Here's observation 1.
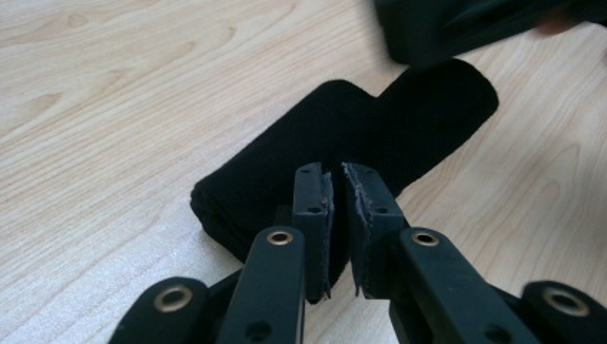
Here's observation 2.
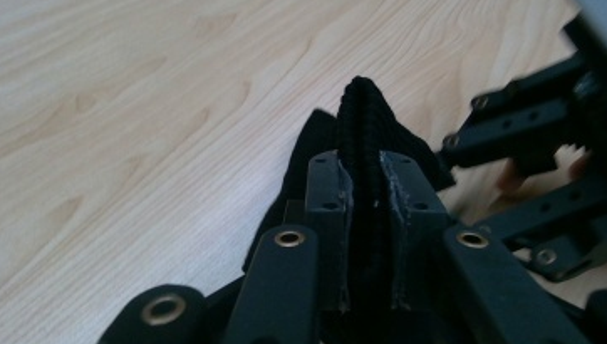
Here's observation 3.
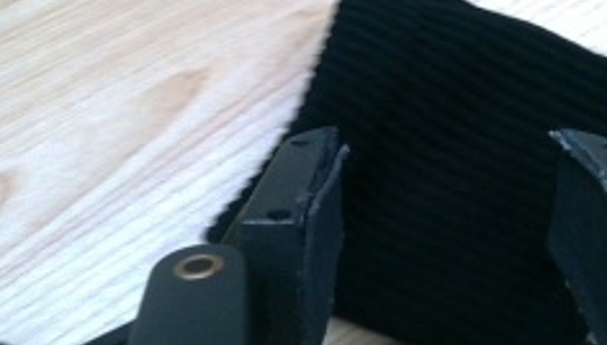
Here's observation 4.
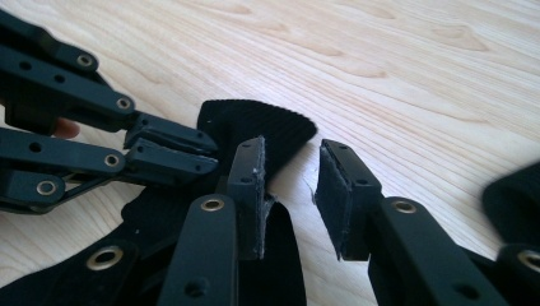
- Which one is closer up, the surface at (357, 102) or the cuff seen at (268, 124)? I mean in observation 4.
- The cuff seen at (268, 124).
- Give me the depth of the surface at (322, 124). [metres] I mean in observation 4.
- 0.166 m.
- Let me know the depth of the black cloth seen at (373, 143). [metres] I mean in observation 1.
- 0.103 m.
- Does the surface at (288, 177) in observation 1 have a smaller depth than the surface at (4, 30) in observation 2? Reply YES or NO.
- YES.
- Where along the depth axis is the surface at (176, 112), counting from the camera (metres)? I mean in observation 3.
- 0.144 m.
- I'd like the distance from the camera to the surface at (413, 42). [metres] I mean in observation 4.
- 0.196 m.
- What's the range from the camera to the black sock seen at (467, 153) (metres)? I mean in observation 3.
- 0.107 m.
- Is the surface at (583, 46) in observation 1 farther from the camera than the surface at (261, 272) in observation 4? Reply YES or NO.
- YES.
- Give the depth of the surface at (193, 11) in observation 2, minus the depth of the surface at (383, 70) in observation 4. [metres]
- 0.098 m.
